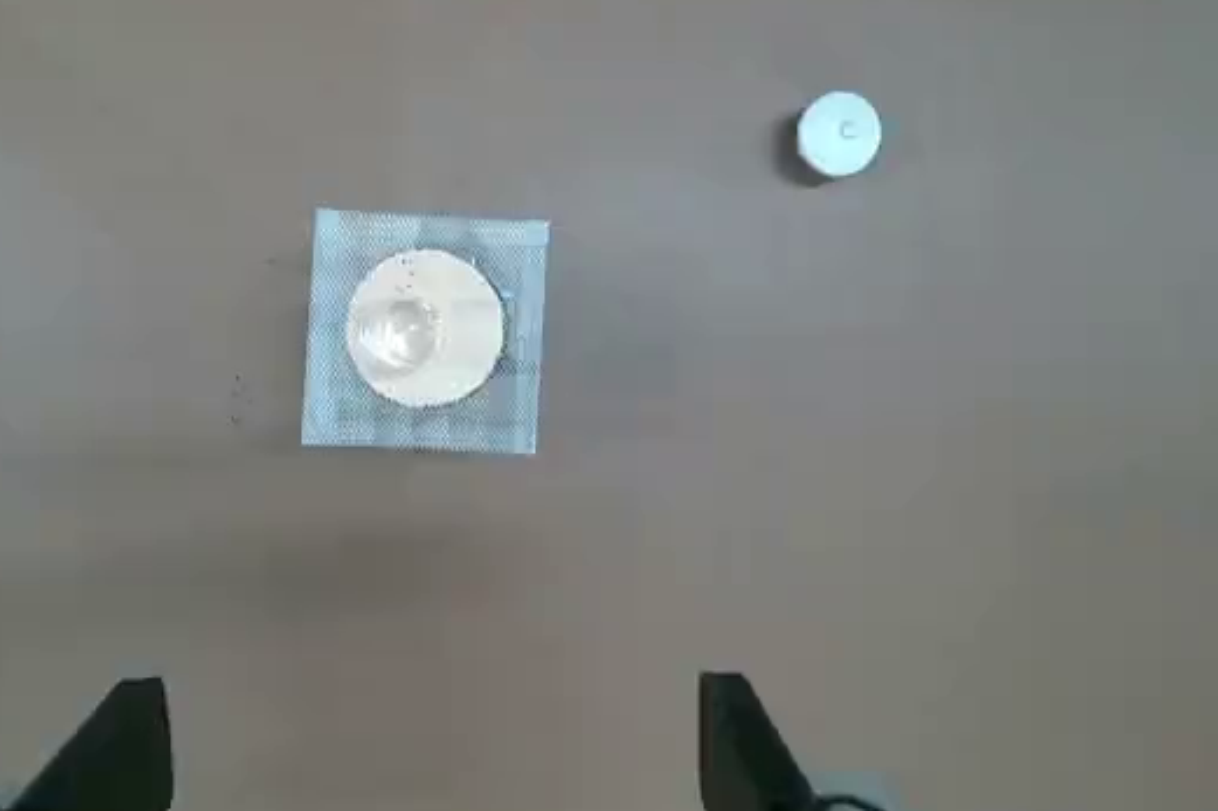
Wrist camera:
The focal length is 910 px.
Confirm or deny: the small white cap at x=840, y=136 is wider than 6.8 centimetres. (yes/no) no
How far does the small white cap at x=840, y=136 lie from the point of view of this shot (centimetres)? 56 centimetres
